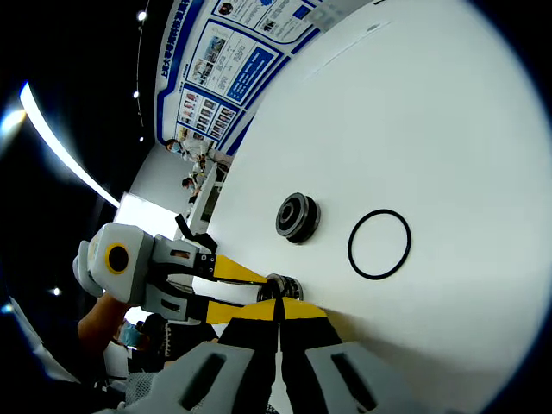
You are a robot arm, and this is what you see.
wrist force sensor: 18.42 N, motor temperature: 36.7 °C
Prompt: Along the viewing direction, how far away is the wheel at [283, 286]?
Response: Around 128mm.

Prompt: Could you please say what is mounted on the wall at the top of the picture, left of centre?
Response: Blue and white display panels.

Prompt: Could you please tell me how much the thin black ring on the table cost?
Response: I'm afraid the photo can't show what the ring cost, so I can't tell.

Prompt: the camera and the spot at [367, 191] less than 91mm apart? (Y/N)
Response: N.

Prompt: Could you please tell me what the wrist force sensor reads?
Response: 18.42 N

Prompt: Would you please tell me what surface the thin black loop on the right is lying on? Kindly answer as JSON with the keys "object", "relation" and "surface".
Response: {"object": "thin black loop", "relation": "on", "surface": "white table"}

